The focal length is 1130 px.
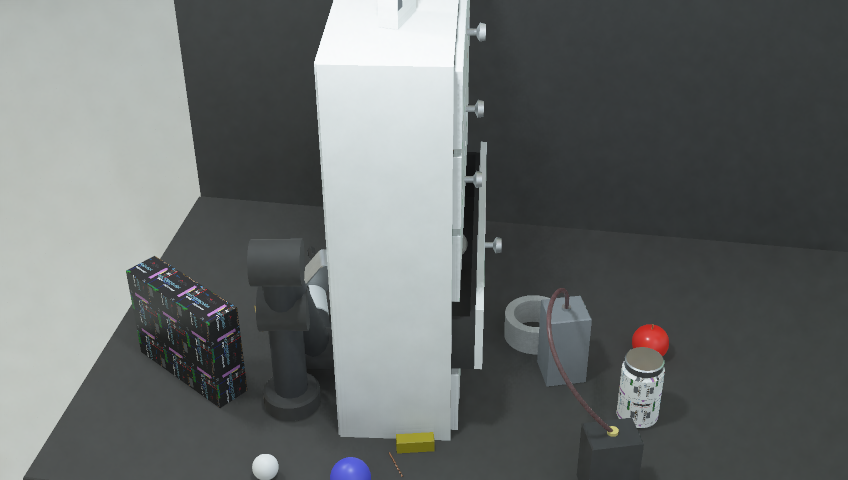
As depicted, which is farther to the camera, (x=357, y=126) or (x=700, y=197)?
(x=700, y=197)

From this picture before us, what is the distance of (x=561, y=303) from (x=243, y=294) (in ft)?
2.024

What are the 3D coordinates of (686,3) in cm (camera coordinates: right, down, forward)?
(47.0, -42.3, 202.7)

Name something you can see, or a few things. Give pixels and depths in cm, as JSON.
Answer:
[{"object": "block", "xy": [415, 442], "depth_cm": 175.8}, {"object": "jar", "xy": [641, 386], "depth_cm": 175.6}]

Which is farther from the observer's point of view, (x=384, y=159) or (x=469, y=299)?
(x=469, y=299)

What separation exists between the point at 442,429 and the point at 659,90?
2.600 feet

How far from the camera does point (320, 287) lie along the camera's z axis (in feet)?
6.508

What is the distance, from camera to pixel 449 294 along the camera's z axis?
5.348 feet

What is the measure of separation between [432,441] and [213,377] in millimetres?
369

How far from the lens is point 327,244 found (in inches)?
62.91

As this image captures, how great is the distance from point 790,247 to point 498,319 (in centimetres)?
62.8

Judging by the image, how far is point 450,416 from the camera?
5.785 ft

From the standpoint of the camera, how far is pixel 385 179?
60.13 inches

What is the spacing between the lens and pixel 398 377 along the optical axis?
172.4 centimetres

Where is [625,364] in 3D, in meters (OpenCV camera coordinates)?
(0.314, 0.194, 1.766)

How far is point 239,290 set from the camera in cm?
212.4

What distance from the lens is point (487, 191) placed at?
2.317m

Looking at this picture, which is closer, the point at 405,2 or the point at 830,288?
the point at 405,2
